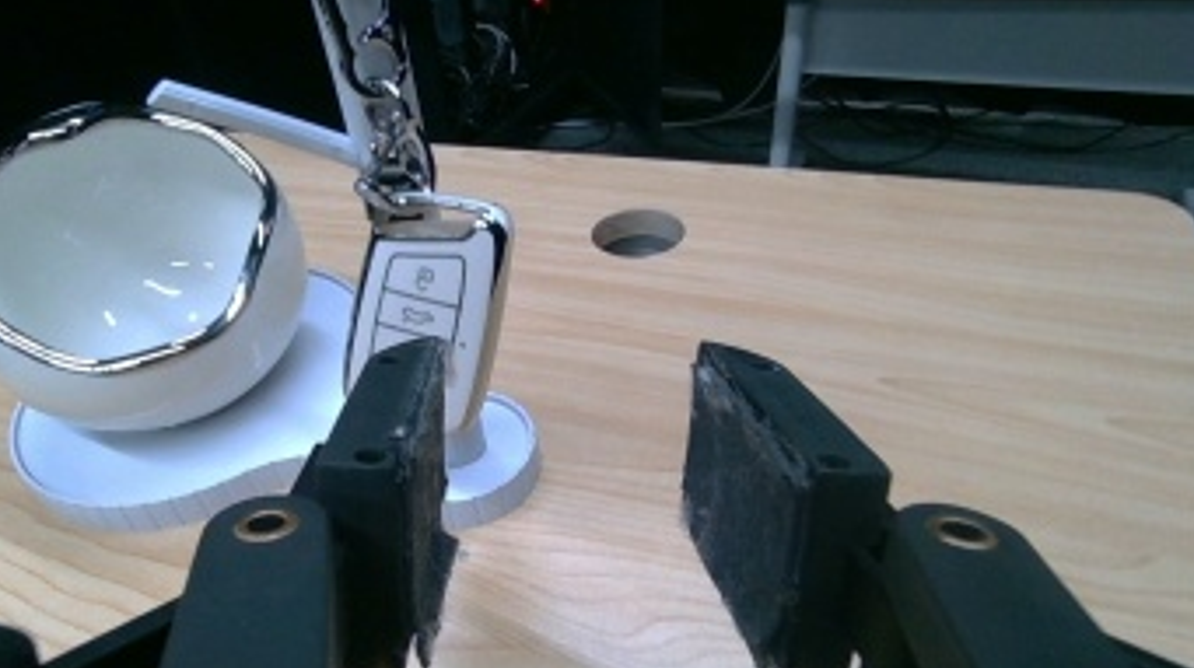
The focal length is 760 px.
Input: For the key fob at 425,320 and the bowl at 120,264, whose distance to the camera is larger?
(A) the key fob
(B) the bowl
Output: (B)
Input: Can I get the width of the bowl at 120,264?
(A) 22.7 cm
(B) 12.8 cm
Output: (B)
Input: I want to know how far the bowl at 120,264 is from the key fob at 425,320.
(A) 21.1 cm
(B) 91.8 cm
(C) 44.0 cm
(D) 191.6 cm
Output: (A)
